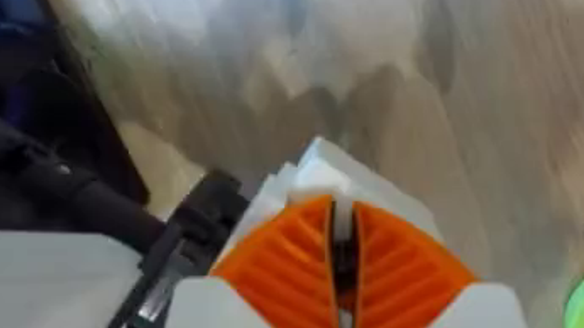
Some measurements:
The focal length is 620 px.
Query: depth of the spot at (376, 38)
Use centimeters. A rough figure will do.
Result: 34 cm
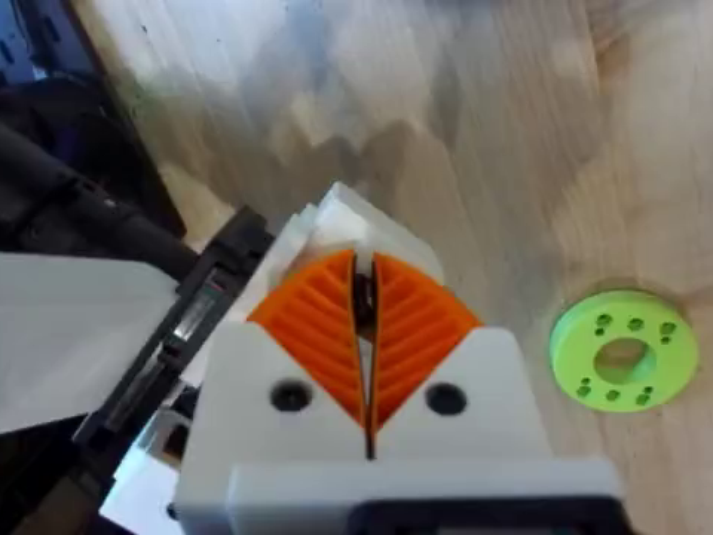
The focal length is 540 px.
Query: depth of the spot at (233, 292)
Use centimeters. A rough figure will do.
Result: 19 cm
